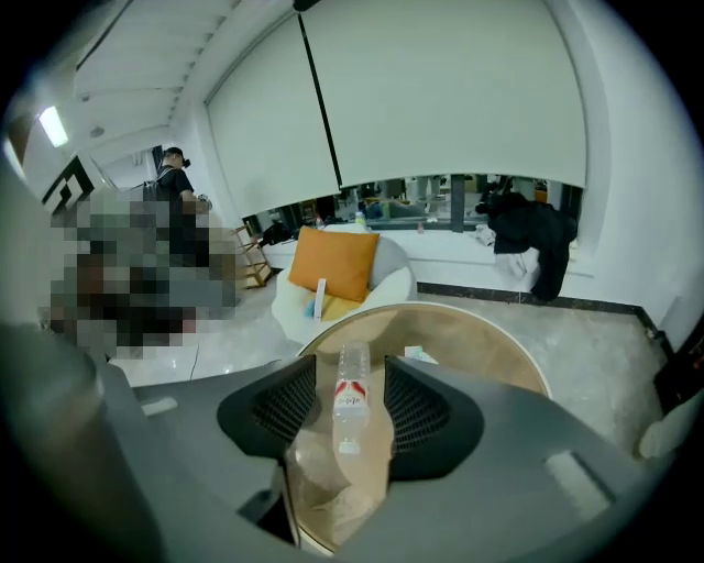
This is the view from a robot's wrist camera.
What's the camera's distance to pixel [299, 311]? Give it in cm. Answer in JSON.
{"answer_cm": 91.6}
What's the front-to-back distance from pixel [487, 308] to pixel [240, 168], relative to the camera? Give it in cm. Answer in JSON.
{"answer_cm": 66.5}
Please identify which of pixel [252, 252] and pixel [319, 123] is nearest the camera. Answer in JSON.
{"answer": "pixel [319, 123]"}
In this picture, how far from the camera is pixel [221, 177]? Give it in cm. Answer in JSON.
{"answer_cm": 174.3}
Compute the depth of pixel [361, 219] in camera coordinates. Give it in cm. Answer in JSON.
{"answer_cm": 108.1}
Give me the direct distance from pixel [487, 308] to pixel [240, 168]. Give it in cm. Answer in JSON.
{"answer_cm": 271.6}
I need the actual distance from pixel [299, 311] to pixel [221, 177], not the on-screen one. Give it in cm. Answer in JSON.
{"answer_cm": 229.9}
